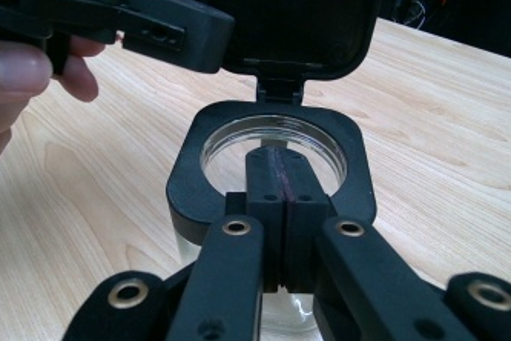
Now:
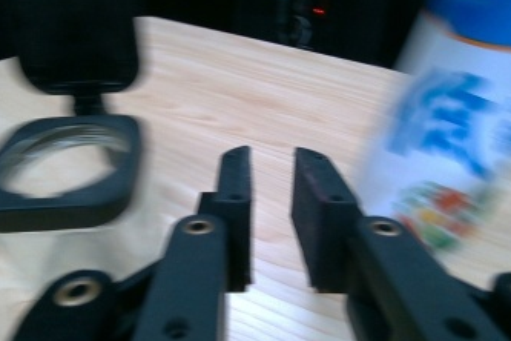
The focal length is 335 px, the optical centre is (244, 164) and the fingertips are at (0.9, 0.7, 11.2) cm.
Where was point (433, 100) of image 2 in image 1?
out of view
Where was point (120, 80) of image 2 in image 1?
[329, 66]
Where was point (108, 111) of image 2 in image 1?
[302, 101]
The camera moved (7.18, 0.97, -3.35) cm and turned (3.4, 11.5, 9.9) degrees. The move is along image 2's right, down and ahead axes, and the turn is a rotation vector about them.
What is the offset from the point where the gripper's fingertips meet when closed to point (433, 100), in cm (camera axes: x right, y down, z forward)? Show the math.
In image 1: out of view, so can't triangulate
Depth ≈ 14.1 cm
Right of the camera = (x - centre x) · depth / focal length = (433 - 244) · 14.1 / 335 = 8.0 cm
Down from the camera = (y - centre y) · depth / focal length = (100 - 164) · 14.1 / 335 = -2.7 cm
From the fingertips = (right, down, depth) - fingertips = (8.0, -2.7, 14.1) - (0.9, 0.7, 11.2) = (7.1, -3.4, 2.9) cm
If I closed now, would that point be between the fingertips? no
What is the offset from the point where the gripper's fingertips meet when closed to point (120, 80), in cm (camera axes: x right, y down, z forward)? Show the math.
In image 1: (329, 66)
Lens distortion: small
Corrected for the turn = (329, 66) rotated by (-3.4, -11.5, -9.9) degrees = (244, 82)
Shift in x = 244 - 120 = 124 px
Pixels from centre = 244 - 244 = 0 px
Depth = (focal length · move right - pixels from centre · move ahead) / shift = (335 · 7.18 - 0 · (-3.35)) / 124 = (2405.3 - 0) / 124 = 2405.3 / 124 = 19.4 cm
Right of the camera = (x - centre x) · depth / focal length = (120 - 244) · 19.4 / 335 = -7.2 cm
Down from the camera = (y - centre y) · depth / focal length = (80 - 164) · 19.4 / 335 = -4.9 cm
From the fingertips = (right, down, depth) - fingertips = (-7.2, -4.9, 19.4) - (0.9, 0.7, 11.2) = (-8.1, -5.6, 8.2) cm
If I closed now, would that point be between the fingertips? no
